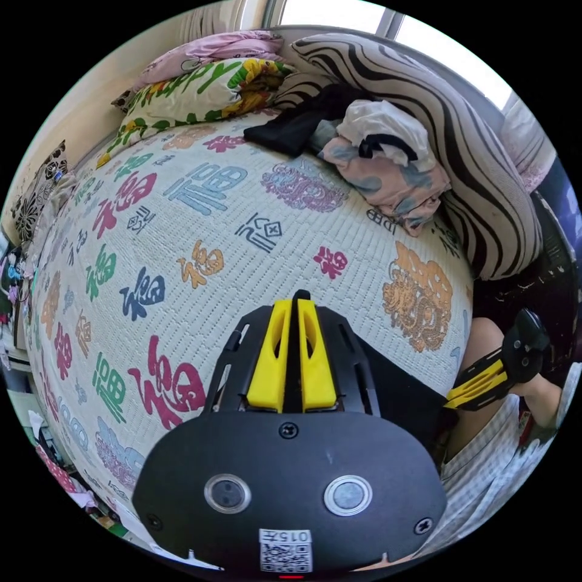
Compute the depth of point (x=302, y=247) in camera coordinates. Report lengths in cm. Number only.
23.0
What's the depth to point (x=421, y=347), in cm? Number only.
21.0
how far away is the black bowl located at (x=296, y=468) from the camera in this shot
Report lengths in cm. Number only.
Not in this picture.
